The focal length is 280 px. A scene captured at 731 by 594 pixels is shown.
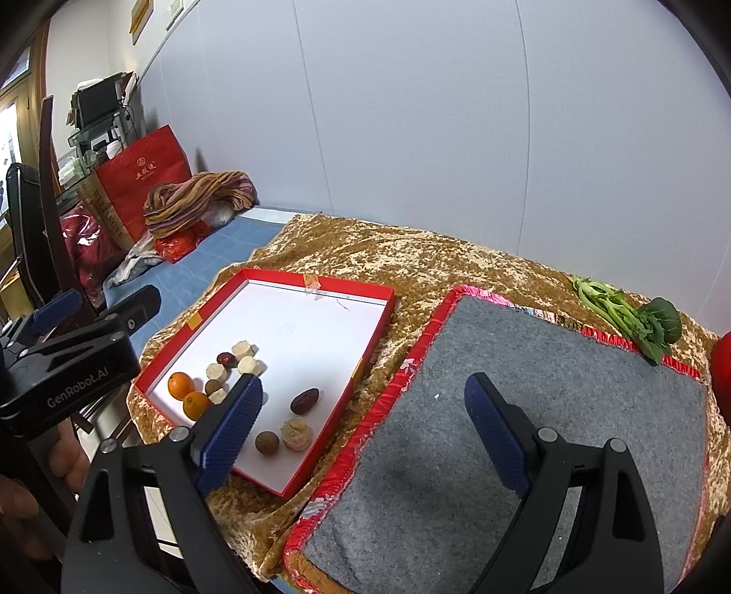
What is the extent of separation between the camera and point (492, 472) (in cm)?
18.4

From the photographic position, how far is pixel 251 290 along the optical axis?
1.378ft

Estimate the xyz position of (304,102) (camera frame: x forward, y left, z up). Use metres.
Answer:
(0.435, 0.111, 0.388)

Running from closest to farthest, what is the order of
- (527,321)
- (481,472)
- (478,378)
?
1. (478,378)
2. (481,472)
3. (527,321)

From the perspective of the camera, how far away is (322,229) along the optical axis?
1.693 feet

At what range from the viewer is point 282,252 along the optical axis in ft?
1.52

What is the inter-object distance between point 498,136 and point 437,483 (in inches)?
16.20

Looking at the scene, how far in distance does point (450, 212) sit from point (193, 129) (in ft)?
2.85

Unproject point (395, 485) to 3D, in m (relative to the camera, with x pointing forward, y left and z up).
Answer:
(0.186, -0.025, -0.141)

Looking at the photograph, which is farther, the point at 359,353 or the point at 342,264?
the point at 342,264

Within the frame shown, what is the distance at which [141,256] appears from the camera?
1.801ft

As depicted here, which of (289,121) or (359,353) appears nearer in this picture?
(359,353)

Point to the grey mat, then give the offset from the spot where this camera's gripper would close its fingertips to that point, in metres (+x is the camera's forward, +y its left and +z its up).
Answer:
(571, 411), offset (0.076, -0.204, -0.070)

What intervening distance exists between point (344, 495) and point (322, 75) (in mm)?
592

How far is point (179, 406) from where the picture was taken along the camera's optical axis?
0.26 metres

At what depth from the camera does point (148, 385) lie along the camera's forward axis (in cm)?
28.0

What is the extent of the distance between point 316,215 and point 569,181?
47.7 cm

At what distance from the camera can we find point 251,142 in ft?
1.91
